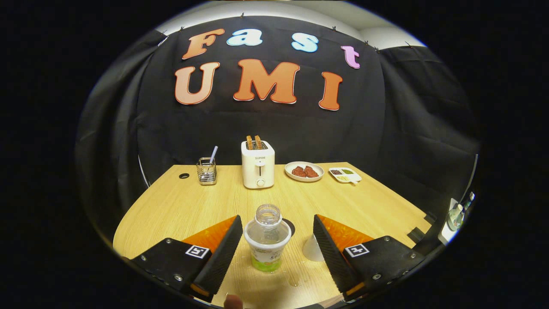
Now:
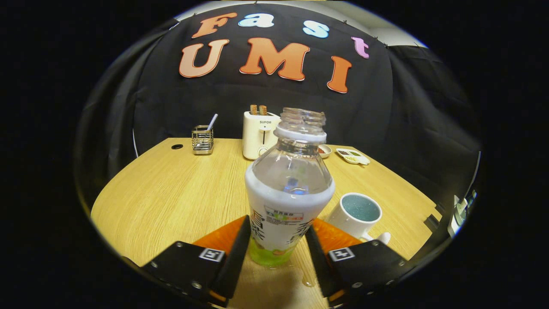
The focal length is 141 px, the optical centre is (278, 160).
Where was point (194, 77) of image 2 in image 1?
[191, 104]
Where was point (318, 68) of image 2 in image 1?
[309, 87]
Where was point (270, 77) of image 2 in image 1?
[263, 102]
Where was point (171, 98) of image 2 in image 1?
[171, 126]
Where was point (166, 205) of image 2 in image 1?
[186, 232]
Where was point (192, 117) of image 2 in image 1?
[194, 144]
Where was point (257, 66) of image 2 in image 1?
[250, 92]
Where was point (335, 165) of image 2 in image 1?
[326, 187]
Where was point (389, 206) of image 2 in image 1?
[372, 223]
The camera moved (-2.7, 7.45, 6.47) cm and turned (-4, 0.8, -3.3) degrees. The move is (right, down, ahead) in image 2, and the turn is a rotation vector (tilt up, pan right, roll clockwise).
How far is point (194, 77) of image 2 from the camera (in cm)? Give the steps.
Match in image 1: (191, 104)
Lens distortion: too large to triangulate
Depth by eye ~ 48.3 cm
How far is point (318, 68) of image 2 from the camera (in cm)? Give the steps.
Match in image 1: (309, 87)
Lens distortion: too large to triangulate
Depth by eye ~ 59.3 cm
